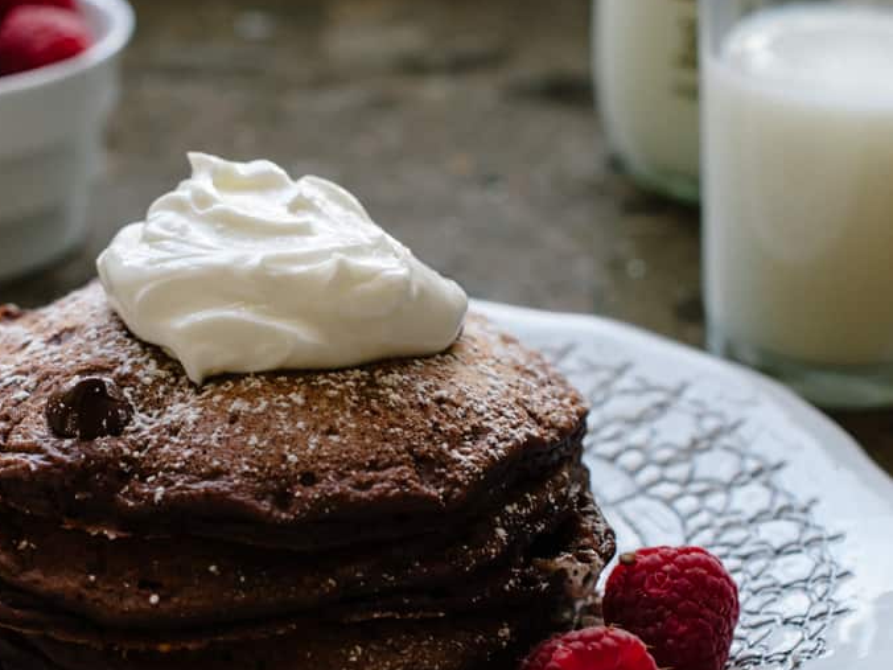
<question>Give me a length estimate for the whipped cream dollop seen at (274, 278).</question>
<answer>57 mm</answer>
<question>I'd like the distance from the camera to the chocolate pancake seen at (251, 537).</question>
<answer>405 mm</answer>
<question>what is distance of the whipped cream dollop seen at (274, 278) to the camera</question>
<answer>428 mm</answer>
<question>Guess how far the raspberry seen at (677, 615) is from the lens.</question>
<answer>427 mm</answer>
<question>Based on this photo, what's the distance between the raspberry seen at (677, 615) and the whipped cream dollop seen at (274, 278)?</question>
<answer>80 mm</answer>
